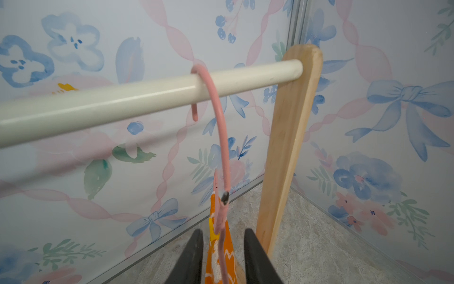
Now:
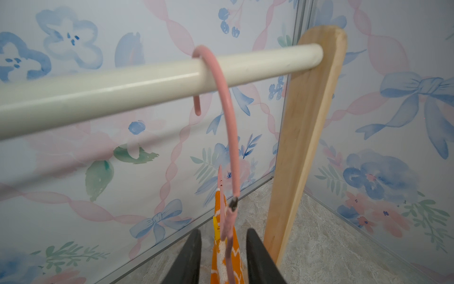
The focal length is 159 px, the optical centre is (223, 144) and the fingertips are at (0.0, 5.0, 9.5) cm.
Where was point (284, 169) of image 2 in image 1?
[272, 169]
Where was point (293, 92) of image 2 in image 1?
[279, 99]
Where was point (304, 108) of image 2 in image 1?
[288, 114]
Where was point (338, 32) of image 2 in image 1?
[315, 51]
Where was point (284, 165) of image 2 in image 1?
[272, 165]
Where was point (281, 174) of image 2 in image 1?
[270, 172]
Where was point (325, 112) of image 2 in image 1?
[306, 118]
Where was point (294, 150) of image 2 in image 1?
[279, 150]
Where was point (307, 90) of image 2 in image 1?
[290, 98]
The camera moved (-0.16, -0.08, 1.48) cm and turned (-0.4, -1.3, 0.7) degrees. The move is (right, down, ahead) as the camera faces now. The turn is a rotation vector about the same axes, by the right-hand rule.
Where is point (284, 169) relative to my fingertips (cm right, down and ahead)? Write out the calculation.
Same point in image 1: (272, 169)
Lens distortion: small
With the camera's turn undone = (272, 169) rotated by (0.4, 1.3, -0.7) degrees = (276, 167)
Parallax in x = 276 - 284 = -8 px, too small to triangulate
Depth ≈ 13.9 cm
Right of the camera ≈ 5.3 cm
Down from the camera ≈ 2.0 cm
From the fingertips = (right, down, depth) - fingertips = (5.3, 2.0, 13.9) - (0.0, 5.0, 9.5) = (5.3, -3.0, 4.4) cm
Would closing now pinch that exact spot? no
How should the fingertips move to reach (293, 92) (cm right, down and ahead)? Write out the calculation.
Same point in image 1: (279, 99)
Lens distortion: small
With the camera's turn undone = (279, 99) rotated by (0.4, 1.3, -0.7) degrees = (283, 97)
Parallax in x = 283 - 293 = -10 px
Pixels from centre = 283 - 223 = 60 px
Depth = (focal length * move right - pixels from centre * move ahead) / parallax = (159 * (-0.16) - 60 * 1.48) / (-10) = (-25.44 - 88.8) / (-10) = -114.24 / (-10) = 11.4 cm
Right of the camera ≈ 5.0 cm
Down from the camera ≈ -3.5 cm
From the fingertips = (right, down, depth) - fingertips = (5.0, -3.5, 11.4) - (0.0, 5.0, 9.5) = (5.0, -8.5, 1.9) cm
Would closing now pinch that exact spot? no
